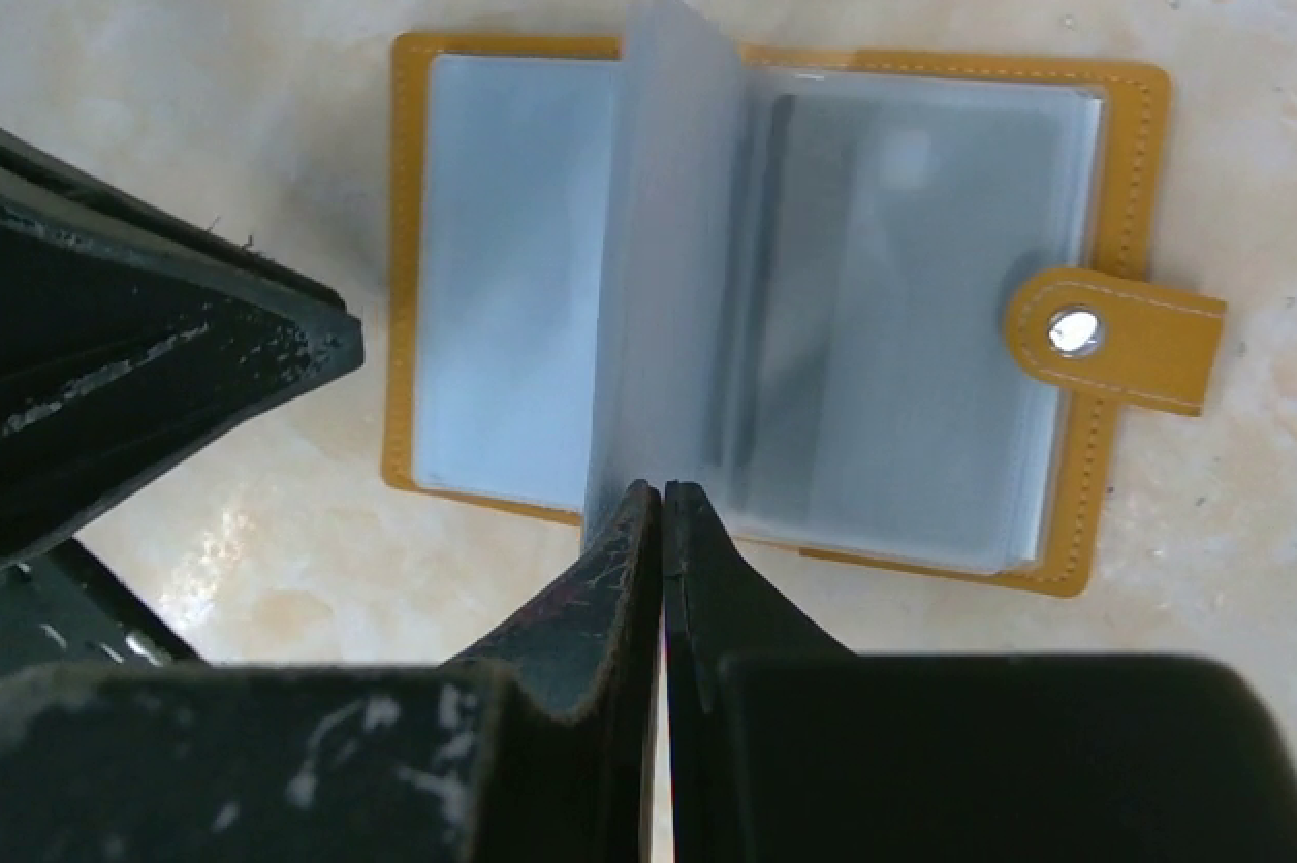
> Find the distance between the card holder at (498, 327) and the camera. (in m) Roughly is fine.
0.20 m
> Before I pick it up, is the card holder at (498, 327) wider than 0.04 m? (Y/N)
Y
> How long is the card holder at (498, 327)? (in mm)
172 mm
